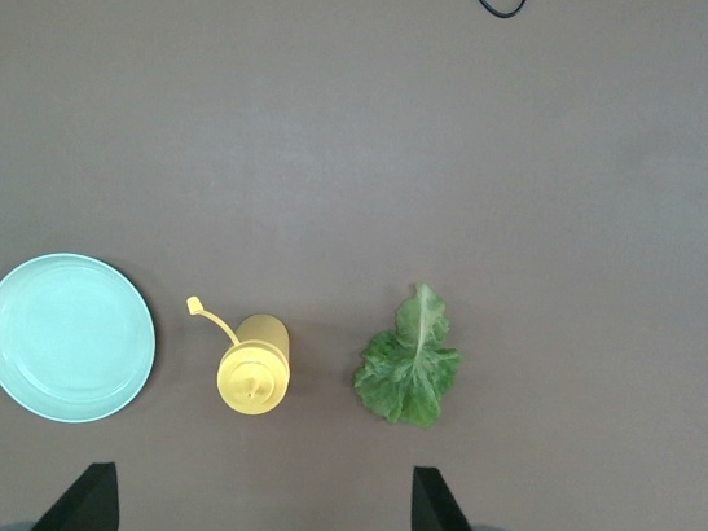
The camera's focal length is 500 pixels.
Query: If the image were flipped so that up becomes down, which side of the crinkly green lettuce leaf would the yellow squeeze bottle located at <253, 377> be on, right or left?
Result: Left.
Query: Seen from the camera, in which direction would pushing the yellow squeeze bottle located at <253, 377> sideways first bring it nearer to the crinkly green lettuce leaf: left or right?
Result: Right.
